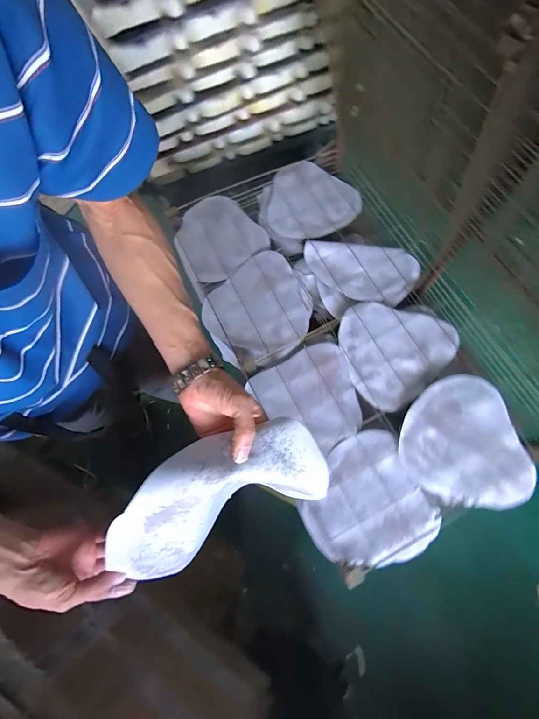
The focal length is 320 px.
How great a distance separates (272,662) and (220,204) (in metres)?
1.554

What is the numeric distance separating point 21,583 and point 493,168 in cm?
86.4

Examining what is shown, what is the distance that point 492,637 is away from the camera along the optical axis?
115.1 centimetres

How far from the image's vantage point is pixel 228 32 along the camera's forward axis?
3.344 ft

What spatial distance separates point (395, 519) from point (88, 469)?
112.4 cm

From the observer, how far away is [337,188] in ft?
3.670

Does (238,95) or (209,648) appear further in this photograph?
(238,95)

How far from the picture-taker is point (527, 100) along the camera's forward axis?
0.385 m

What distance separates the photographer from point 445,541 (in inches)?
53.30

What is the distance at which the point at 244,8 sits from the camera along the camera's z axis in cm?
98.8

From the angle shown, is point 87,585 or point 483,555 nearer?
point 87,585

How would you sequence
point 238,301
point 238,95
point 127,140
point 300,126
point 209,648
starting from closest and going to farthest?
1. point 127,140
2. point 209,648
3. point 238,301
4. point 238,95
5. point 300,126

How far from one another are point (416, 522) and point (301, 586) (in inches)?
26.77

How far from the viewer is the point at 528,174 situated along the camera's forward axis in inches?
18.76

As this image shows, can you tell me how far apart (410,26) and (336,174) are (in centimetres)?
66.2

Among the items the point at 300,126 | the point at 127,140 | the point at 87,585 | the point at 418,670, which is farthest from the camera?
the point at 300,126

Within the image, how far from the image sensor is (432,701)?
41.67 inches

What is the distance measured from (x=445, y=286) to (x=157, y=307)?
0.940 meters

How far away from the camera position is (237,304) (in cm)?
101.2

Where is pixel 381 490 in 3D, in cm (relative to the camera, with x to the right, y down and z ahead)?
(29.6, 34.0, 85.2)

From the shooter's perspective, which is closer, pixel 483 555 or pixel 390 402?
pixel 390 402

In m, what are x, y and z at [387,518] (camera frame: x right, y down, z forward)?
(0.302, 0.403, 0.831)

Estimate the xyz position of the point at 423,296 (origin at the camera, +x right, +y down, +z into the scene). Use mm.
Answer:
(526, -218, 1062)
